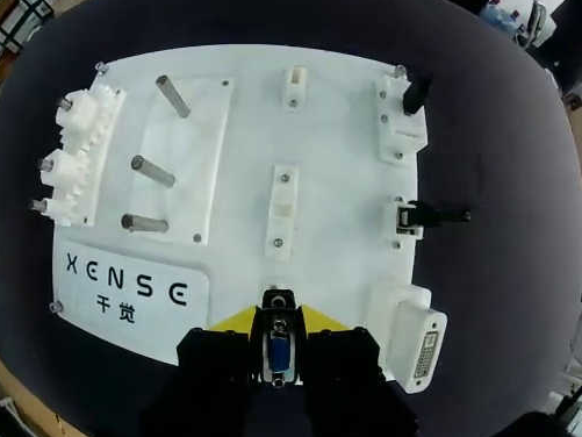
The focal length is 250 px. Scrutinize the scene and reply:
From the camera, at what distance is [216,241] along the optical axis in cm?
15.1

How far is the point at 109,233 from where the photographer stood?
14.6 cm

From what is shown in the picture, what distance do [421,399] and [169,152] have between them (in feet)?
0.945

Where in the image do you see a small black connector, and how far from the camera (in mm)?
[275, 343], 89 mm

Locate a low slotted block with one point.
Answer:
(280,199)

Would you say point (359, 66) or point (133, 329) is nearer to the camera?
point (133, 329)

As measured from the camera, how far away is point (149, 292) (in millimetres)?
143

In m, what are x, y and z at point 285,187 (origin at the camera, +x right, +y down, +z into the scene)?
(-0.004, -0.019, 0.153)

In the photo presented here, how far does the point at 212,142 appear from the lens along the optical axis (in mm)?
151

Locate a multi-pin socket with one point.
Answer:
(424, 351)

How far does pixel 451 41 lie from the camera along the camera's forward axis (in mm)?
187

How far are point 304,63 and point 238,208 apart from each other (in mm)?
123

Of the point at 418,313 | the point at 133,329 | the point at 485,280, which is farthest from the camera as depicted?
the point at 485,280

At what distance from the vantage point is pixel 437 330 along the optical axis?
0.094 m

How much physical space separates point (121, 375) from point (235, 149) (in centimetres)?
21.3

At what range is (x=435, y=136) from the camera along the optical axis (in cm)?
17.2

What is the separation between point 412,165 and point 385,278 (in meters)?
0.082

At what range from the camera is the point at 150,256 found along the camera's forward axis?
14.7 centimetres

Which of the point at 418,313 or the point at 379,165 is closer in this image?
the point at 418,313

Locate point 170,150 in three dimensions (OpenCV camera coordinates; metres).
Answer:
(-0.082, -0.046, 0.149)
